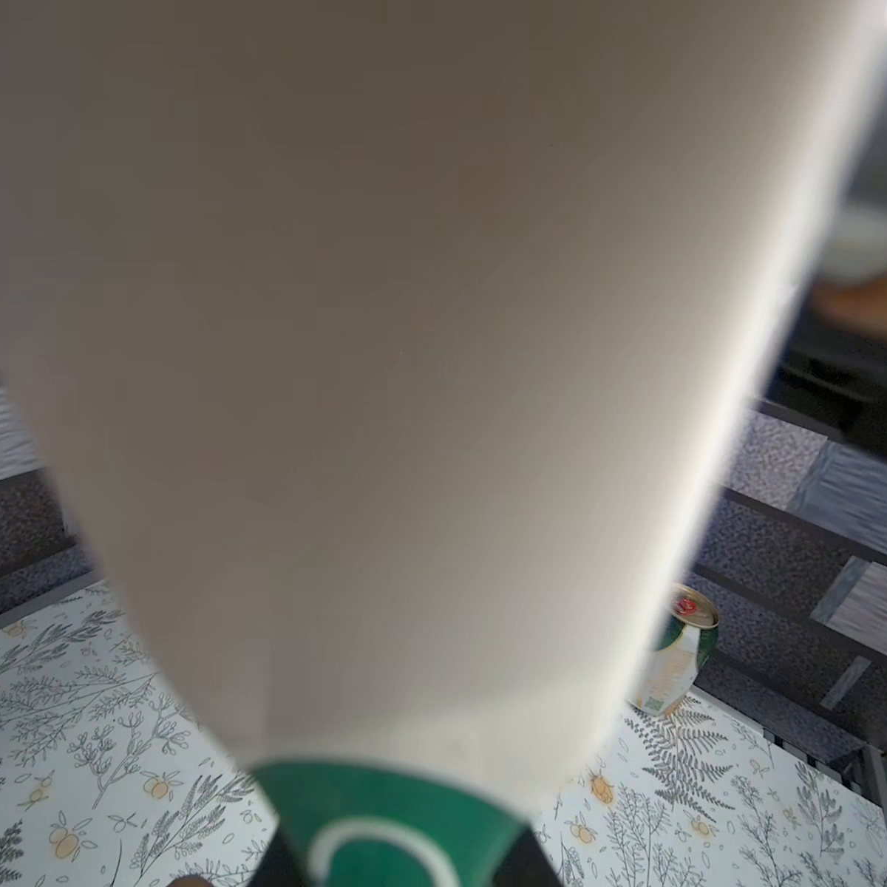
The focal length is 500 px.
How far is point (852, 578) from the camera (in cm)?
49.1
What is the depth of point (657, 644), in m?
0.469
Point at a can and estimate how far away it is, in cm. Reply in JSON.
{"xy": [685, 644], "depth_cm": 45.4}
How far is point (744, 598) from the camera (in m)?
0.551
